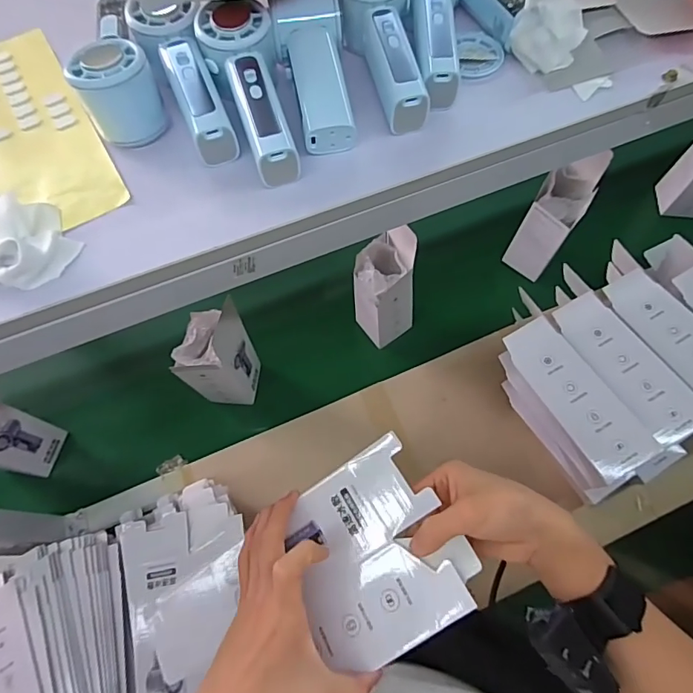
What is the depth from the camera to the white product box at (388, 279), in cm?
71.6
